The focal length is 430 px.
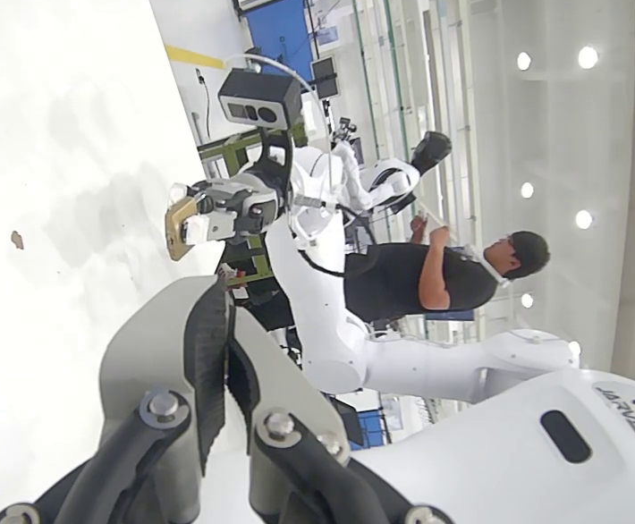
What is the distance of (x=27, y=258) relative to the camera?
0.288m

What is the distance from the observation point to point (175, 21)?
10.601ft

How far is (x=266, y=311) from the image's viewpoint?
2.133 m

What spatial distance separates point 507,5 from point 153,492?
5.967 m

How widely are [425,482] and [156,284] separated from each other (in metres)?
0.376

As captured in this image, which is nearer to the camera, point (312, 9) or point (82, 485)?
point (82, 485)

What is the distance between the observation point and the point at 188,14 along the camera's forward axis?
358.6cm

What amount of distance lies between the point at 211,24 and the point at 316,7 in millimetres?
1557

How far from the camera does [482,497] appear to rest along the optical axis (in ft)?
1.337

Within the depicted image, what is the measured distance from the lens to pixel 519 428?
0.459 meters

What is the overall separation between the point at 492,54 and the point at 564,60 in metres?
0.798

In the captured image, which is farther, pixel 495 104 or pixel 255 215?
pixel 495 104

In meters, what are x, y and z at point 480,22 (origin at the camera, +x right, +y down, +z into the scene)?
(1.732, -2.557, 5.182)

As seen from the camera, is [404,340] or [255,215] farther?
[404,340]

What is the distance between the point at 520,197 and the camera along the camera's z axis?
219.03 inches

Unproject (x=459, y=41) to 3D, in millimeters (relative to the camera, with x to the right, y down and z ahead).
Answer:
(1535, -2411, 5271)

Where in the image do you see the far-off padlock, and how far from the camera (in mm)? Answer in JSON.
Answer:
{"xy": [179, 232], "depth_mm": 334}

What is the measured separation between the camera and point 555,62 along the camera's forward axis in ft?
15.650
